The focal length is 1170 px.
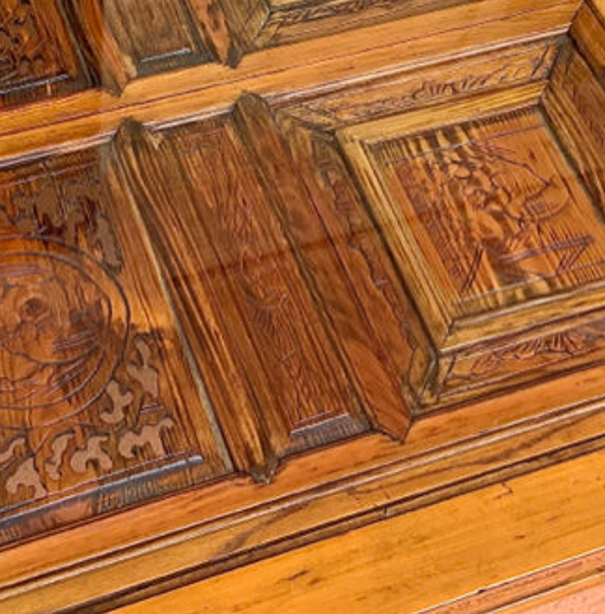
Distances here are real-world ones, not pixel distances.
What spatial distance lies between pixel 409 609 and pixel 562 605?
577 mm

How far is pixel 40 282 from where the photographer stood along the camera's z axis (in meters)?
0.89

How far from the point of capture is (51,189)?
0.93 meters

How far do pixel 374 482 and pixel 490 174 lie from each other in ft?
0.99

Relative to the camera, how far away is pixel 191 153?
967 mm

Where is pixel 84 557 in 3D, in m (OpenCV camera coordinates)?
(-0.15, 0.17, 0.80)

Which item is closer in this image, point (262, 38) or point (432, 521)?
point (432, 521)

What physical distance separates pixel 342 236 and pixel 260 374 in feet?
0.47

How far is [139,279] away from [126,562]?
218mm

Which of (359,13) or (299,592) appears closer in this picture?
(299,592)

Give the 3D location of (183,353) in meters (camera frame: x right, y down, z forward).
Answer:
(-0.09, 0.03, 0.88)

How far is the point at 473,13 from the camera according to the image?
1.08 m

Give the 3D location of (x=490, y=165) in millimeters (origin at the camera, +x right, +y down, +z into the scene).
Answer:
(159, -121, 1013)

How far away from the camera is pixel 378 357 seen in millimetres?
905

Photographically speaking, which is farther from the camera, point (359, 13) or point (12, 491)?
point (359, 13)

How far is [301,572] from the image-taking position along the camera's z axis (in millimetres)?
817

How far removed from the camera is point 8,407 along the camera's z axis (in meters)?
0.84

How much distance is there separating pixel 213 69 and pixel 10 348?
31cm

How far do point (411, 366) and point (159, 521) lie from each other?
23 cm

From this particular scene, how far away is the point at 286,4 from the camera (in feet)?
3.46

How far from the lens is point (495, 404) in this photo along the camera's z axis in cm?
91
